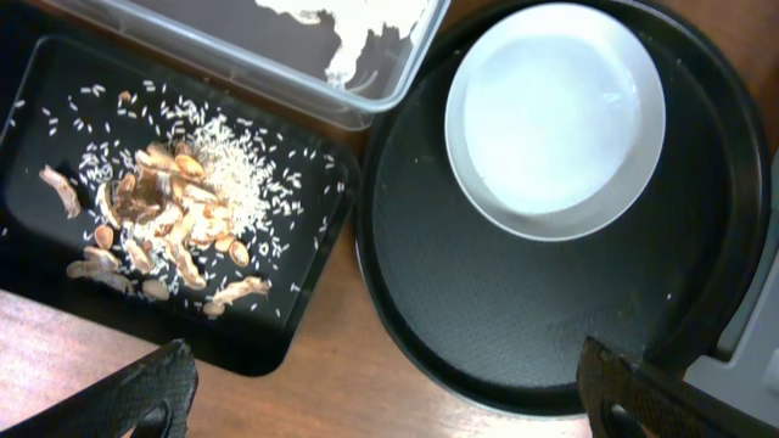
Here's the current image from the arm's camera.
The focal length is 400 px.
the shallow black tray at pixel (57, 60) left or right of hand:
left
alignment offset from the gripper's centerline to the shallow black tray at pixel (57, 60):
left 24.6 centimeters and up 5.1 centimeters
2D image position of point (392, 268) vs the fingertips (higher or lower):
higher
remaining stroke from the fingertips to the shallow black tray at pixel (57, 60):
24.0 centimeters
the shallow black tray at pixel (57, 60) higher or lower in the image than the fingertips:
higher
